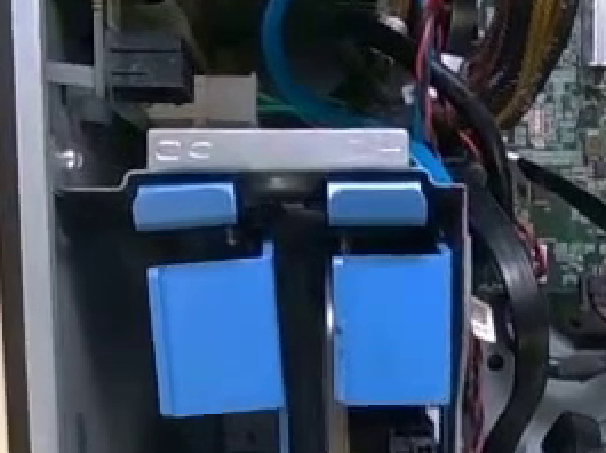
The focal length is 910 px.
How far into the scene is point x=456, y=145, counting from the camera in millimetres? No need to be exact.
Roughly 219 millimetres from the viewpoint.
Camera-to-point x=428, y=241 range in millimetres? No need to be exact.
I'd say 159 millimetres.
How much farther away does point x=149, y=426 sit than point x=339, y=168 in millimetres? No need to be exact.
Something like 68 millimetres.
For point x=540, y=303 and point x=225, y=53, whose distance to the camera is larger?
It would be point x=225, y=53.
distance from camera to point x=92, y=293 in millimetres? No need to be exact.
About 169 millimetres.
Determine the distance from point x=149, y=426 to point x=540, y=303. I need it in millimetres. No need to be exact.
Roughly 101 millimetres in a straight line.
